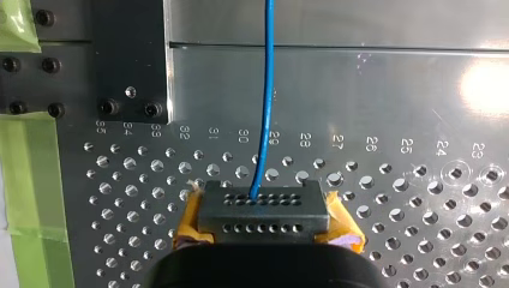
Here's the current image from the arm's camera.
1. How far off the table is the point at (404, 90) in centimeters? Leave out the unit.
0.0
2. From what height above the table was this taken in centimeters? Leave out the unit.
22.4
